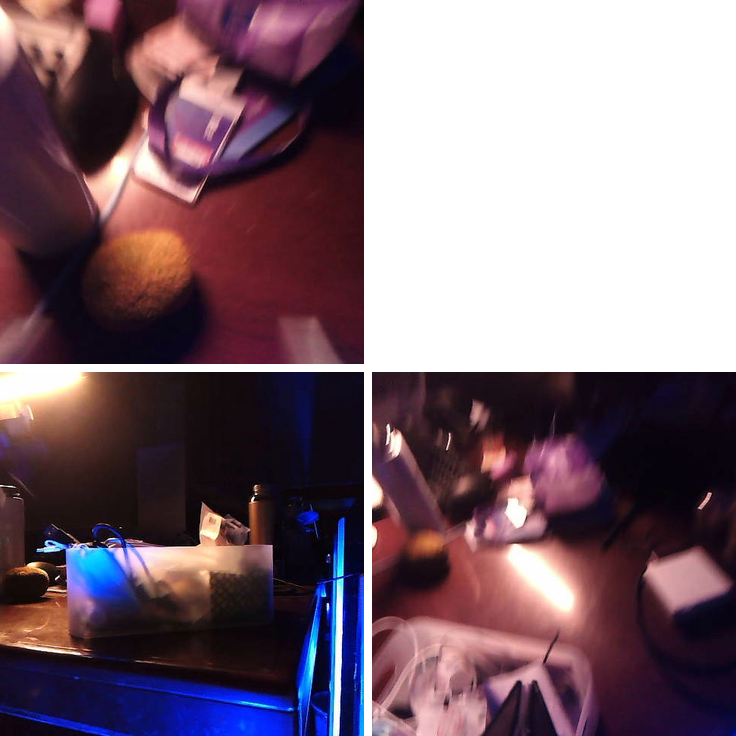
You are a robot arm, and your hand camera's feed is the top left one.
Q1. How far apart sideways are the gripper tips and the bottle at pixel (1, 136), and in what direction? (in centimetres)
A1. Left 6.7 cm.

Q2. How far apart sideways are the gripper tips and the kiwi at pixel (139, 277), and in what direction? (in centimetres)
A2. Left 2.6 cm.

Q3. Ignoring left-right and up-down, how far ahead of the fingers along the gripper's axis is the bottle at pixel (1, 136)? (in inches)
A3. About 2.4 in.

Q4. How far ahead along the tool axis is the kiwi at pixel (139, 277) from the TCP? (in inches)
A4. About 3.4 in.

